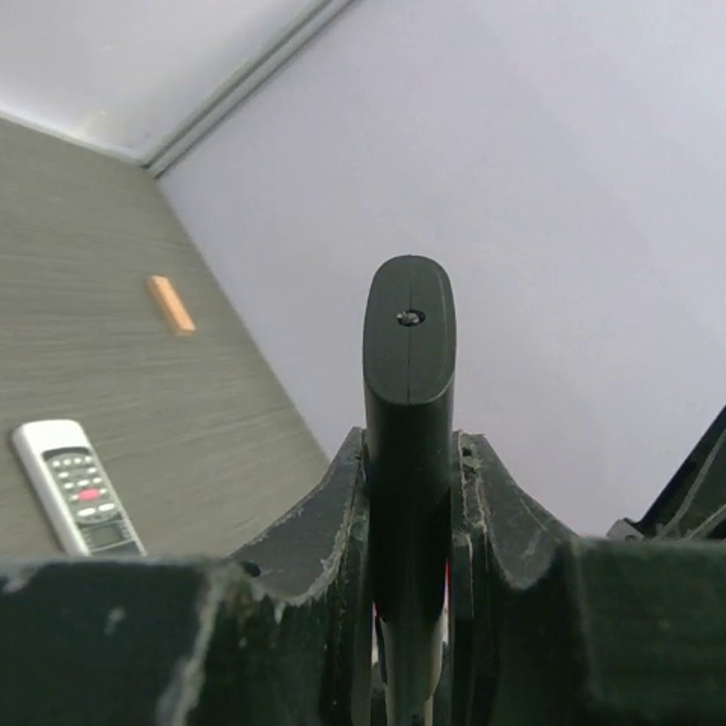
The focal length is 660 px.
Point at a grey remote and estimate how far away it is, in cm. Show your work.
Location: (79, 486)
Opposite edges: (43, 510), (108, 477)
Size in the image = sqrt((108 - 43)**2 + (510 - 477)**2) = 73 px
True size ~ 5.1 cm
Distance = focal length * true size / size in the image = 660 * 5.1 / 73 = 46.1 cm
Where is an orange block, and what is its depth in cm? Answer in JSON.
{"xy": [171, 304], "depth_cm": 74.9}
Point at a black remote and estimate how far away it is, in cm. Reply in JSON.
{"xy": [409, 324], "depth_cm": 10.1}
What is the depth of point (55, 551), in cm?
45.5
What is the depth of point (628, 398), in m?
0.811
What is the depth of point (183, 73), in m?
0.856
